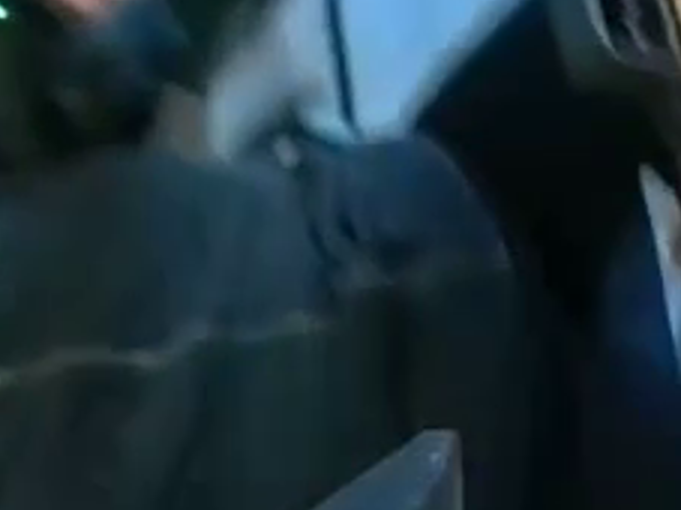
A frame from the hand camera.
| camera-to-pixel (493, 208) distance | 658 mm |
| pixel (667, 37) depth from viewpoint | 398 mm |
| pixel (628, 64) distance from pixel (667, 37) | 30 mm |
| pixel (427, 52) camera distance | 2303 mm |
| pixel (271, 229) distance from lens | 621 mm |
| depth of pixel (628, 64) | 383 mm |
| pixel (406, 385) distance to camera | 585 mm |
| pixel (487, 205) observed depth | 658 mm |
